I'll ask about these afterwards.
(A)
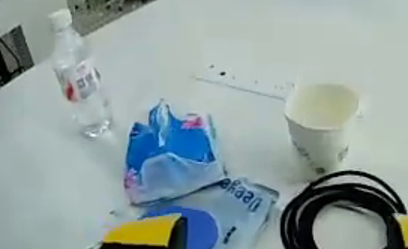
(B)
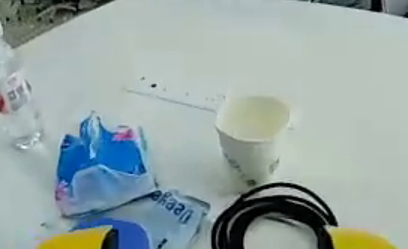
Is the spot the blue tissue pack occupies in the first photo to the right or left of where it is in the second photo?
right
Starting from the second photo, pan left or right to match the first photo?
left
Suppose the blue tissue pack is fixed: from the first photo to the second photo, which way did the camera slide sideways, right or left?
right
